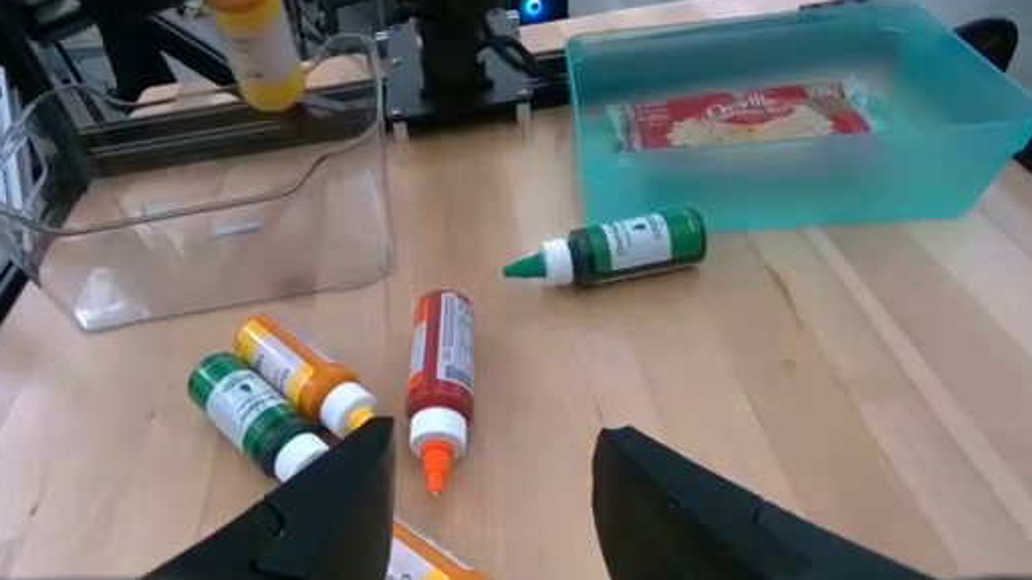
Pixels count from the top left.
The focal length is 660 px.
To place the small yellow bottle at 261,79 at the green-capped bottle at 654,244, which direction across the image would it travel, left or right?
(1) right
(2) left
(1)
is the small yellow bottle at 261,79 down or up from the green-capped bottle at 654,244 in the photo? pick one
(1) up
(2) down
(1)
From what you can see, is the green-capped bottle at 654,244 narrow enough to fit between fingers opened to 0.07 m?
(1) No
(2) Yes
(2)
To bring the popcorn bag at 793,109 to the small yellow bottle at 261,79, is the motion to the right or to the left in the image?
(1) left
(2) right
(1)
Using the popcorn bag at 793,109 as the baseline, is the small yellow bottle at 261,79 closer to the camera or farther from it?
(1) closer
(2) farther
(1)
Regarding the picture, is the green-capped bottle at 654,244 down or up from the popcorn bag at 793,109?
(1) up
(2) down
(2)
